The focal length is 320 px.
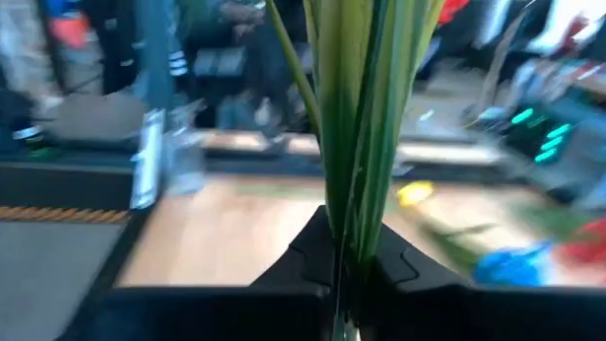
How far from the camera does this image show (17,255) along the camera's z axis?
4.472ft

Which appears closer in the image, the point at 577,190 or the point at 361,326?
the point at 361,326

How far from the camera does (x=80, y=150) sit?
556 millimetres

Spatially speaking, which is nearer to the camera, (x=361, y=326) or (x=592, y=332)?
(x=592, y=332)

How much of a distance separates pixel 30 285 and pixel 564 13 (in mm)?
4733

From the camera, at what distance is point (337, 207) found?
79 mm

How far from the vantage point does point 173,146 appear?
491 mm

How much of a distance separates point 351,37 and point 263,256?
367 mm

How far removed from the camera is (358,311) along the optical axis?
0.260 feet

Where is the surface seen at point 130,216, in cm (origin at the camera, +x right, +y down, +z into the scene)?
(-24.2, 6.4, 44.4)

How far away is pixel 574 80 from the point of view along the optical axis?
2984mm

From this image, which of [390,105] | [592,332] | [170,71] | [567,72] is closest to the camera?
[592,332]

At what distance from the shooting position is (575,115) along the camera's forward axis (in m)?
2.87

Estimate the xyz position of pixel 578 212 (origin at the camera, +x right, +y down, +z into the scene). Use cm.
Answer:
(51.3, 7.8, 58.4)

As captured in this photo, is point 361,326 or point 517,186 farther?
point 517,186

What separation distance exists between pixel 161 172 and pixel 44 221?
1.52 metres

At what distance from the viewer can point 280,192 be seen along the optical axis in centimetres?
54.1

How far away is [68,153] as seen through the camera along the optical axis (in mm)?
545

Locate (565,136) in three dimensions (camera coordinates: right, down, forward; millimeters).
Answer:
(2436, -316, 2916)

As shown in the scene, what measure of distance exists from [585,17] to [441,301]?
4.37 m

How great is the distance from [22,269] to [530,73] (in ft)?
14.68

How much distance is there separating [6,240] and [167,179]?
4.905 feet

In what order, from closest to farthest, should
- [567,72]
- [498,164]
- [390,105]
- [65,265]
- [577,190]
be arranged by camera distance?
[390,105], [577,190], [498,164], [65,265], [567,72]
